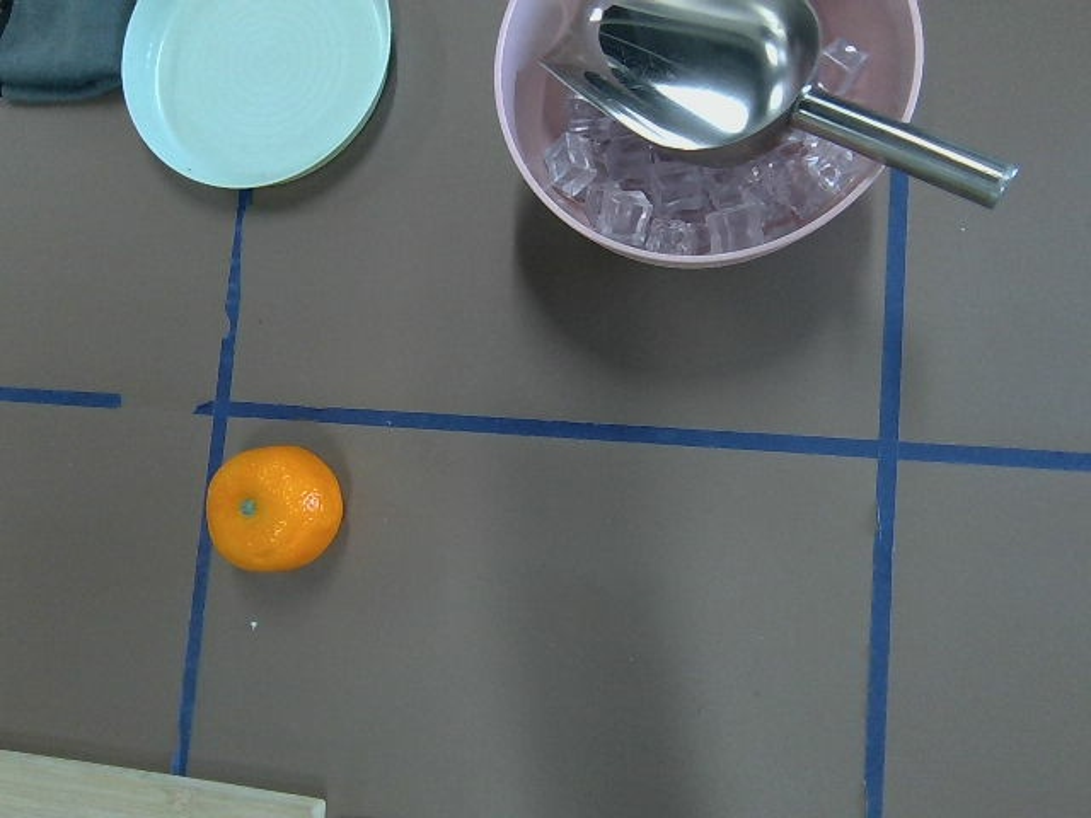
Would the orange make it through a 10 centimetres-wide passage?
Yes
Which one is deeper in the image, the orange or the plate located at (x=248, y=92)?
The plate
